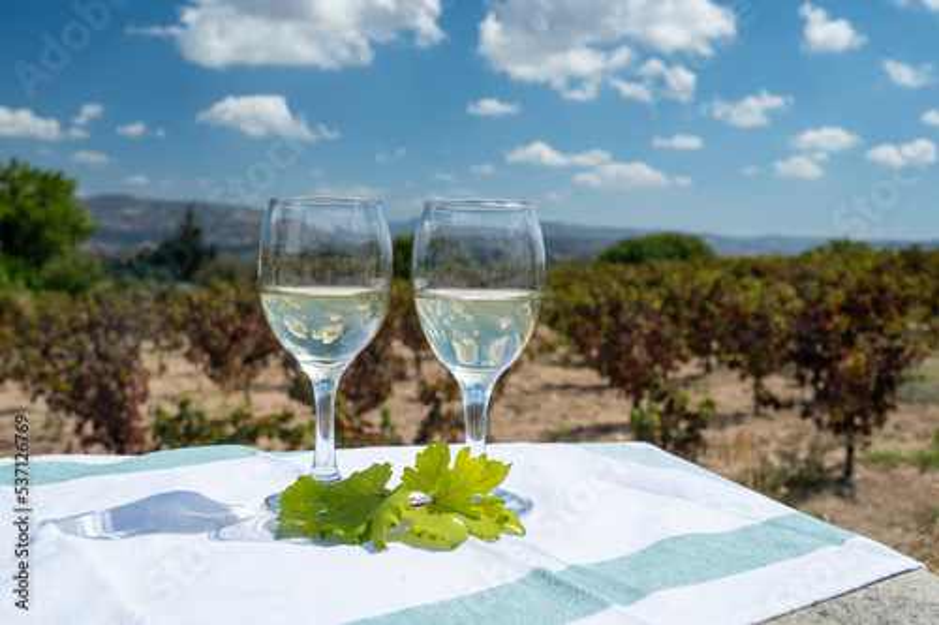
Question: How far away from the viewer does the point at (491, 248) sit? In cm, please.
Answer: 71.4

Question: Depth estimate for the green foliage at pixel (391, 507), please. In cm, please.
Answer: 65.4

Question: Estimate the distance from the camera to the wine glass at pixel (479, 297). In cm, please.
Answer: 71.0

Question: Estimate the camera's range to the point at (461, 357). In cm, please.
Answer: 72.0

